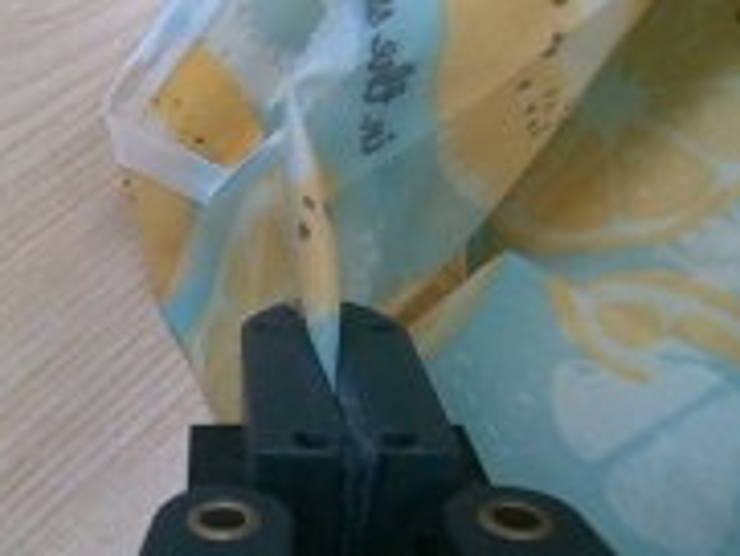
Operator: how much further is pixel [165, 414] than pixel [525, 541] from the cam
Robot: About 71mm
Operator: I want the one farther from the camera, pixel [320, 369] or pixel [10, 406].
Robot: Pixel [10, 406]
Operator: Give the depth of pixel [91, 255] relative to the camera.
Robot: About 156mm
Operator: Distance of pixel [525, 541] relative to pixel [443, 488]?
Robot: About 10mm
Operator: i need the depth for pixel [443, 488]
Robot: About 79mm
